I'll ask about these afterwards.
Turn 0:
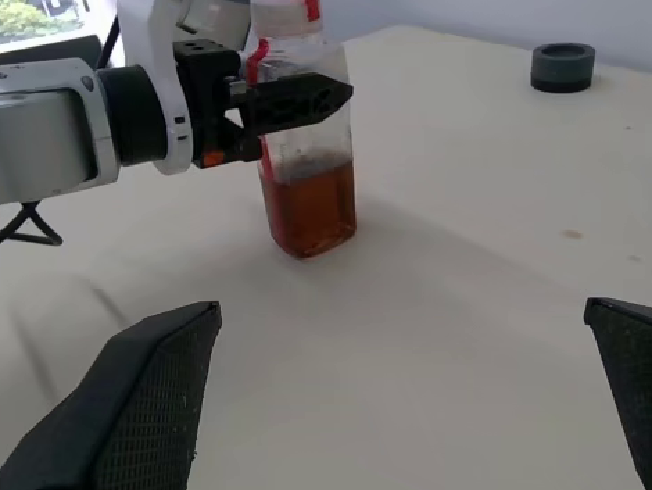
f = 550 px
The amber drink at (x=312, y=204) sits 359 mm from the camera.
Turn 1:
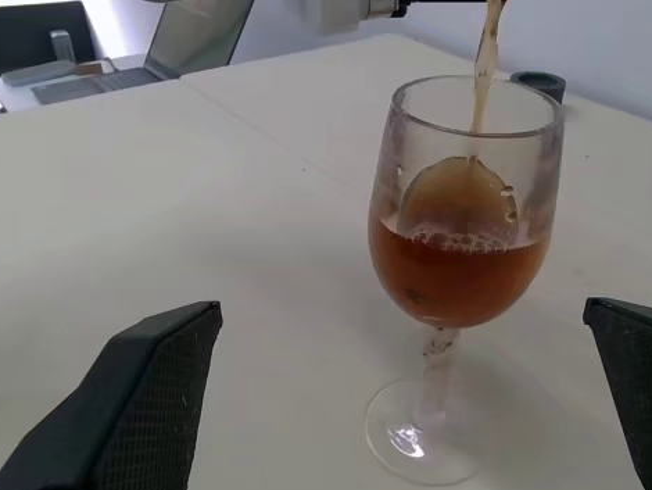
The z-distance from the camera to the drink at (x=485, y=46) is 185 mm.
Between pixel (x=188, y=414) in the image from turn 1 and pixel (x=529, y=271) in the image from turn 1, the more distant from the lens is pixel (x=529, y=271) in the image from turn 1.
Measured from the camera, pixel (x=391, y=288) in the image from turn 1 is 209 mm away.
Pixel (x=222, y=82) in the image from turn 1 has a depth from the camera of 717 mm.
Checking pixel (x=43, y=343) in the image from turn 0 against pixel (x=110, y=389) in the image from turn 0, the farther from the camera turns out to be pixel (x=43, y=343) in the image from turn 0.
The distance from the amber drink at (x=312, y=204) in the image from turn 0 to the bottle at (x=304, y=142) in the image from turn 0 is 44 mm.
